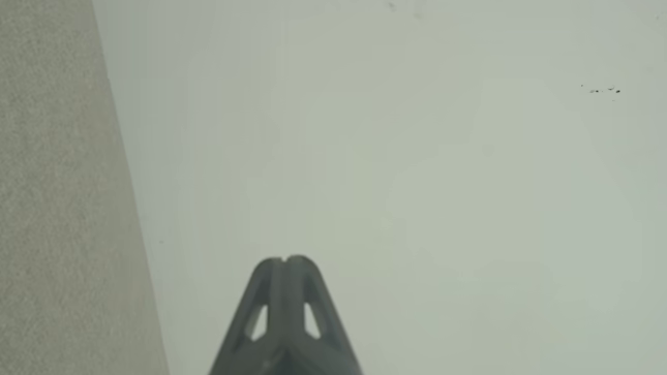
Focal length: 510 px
Query: Along the camera's optical axis, how much farther is the point at (355, 289) than the point at (10, 146)?
Result: 49.5cm.
Query: Estimate depth: the point at (424, 41).
Result: 56.9cm.
Query: Work out how far the point at (594, 146) is from the camera's viewpoint.
Result: 62.6cm.
Query: How far off is the point at (168, 146) from whoever took this picture?
Result: 61.8cm.
Query: Tell me if the point at (209, 104) is nearer to the camera than 50cm.
Result: No.
Query: How far into the scene is the point at (102, 172), counting from the camera?
Result: 33.5cm.
